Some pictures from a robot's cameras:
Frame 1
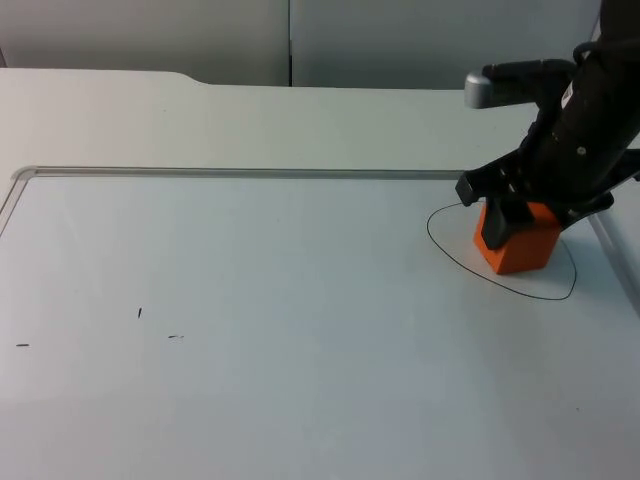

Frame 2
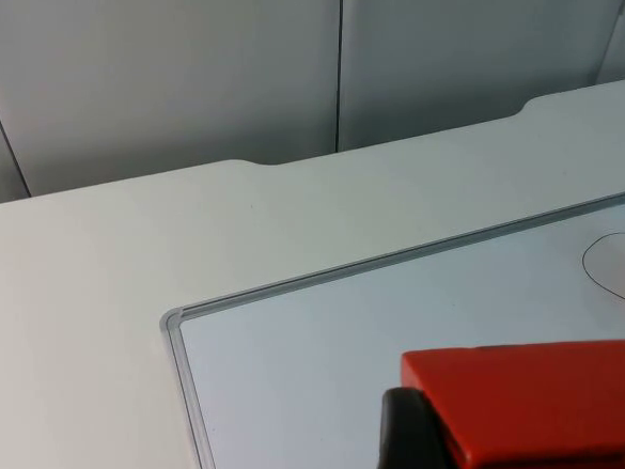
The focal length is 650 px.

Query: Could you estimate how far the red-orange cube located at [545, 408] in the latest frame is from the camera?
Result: That's 10.8 centimeters.
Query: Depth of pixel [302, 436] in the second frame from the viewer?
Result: It's about 52.7 centimeters away.
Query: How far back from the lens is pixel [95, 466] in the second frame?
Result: Maybe 51.4 centimeters.
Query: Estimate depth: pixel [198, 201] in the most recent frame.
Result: Somewhere near 75.1 centimeters.
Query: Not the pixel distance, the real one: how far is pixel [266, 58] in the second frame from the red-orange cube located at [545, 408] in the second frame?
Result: Roughly 71.8 centimeters.
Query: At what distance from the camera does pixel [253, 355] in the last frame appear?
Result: About 58.6 centimeters from the camera.
